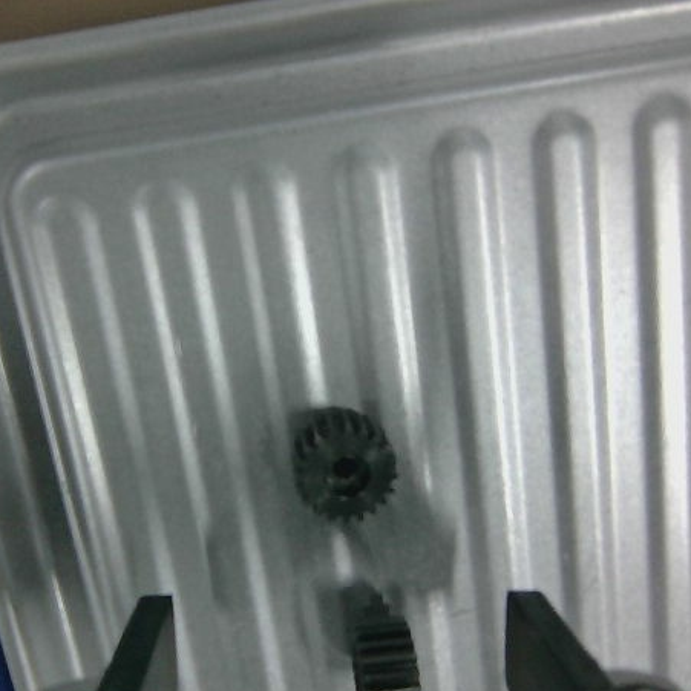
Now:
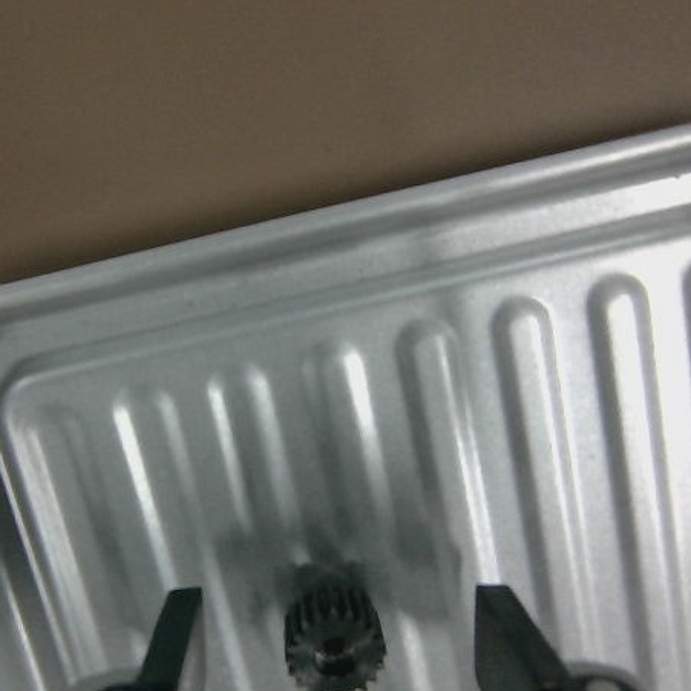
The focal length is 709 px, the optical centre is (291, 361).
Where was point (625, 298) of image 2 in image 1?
[672, 122]
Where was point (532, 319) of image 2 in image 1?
[575, 136]
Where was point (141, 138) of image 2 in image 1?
out of view
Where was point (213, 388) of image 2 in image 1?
[238, 188]
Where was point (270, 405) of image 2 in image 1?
[296, 210]
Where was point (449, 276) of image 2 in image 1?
[493, 84]
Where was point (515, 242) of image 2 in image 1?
[564, 52]
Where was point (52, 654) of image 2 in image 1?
[50, 469]
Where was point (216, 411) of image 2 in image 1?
[240, 214]
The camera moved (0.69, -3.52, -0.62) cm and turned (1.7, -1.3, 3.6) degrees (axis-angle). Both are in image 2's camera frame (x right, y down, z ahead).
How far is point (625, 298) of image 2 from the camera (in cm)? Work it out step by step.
Same point in image 1: (672, 122)
Lens distortion: small
Corrected for the turn = (672, 122) rotated by (-1.7, 1.3, -3.6) degrees = (674, 119)
Disparity in y = 119 - 298 = -179 px
Pixels from centre = 119 - 361 = -242 px
Depth = (focal length * move down - pixels from centre * move ahead) / disparity = (709 * (-3.52) - (-242) * (-0.62)) / (-179) = (-2495.68 - 150.04) / (-179) = -2645.72 / (-179) = 14.8 cm
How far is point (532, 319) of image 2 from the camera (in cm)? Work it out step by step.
Same point in image 1: (575, 136)
Lens distortion: small
Corrected for the turn = (575, 136) rotated by (-1.7, 1.3, -3.6) degrees = (577, 139)
Disparity in y = 139 - 319 = -180 px
Pixels from centre = 139 - 361 = -222 px
Depth = (focal length * move down - pixels from centre * move ahead) / disparity = (709 * (-3.52) - (-222) * (-0.62)) / (-180) = (-2495.68 - 137.64) / (-180) = -2633.32 / (-180) = 14.6 cm
